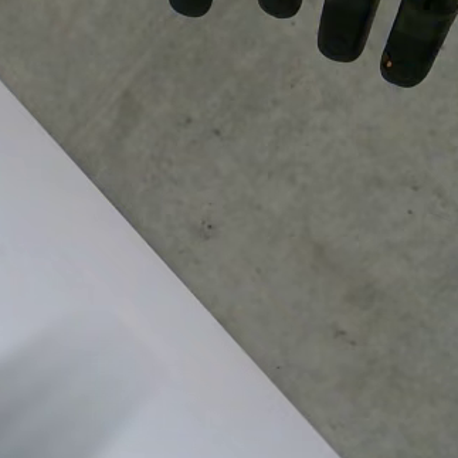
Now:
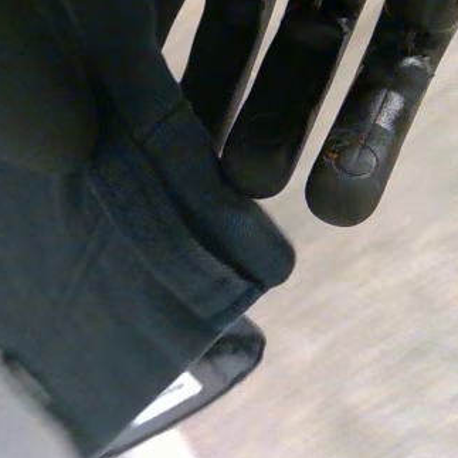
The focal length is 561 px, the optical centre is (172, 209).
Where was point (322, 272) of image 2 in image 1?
[286, 133]
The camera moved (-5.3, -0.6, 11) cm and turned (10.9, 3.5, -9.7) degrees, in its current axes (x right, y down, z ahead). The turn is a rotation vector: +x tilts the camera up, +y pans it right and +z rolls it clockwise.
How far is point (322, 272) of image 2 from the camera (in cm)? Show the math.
Same point in image 1: (286, 133)
Lens distortion: small
With the camera's turn undone = (286, 133) rotated by (-10.9, -3.5, 9.7) degrees = (252, 257)
Parallax in x = 252 - 322 = -70 px
Pixels from centre = 252 - 172 = 80 px
Depth = (focal length * move right - pixels from centre * move ahead) / parallax = (561 * (-5.3) - 80 * 11) / (-70) = (-2973.3 - 880) / (-70) = -3853.3 / (-70) = 55.0 cm
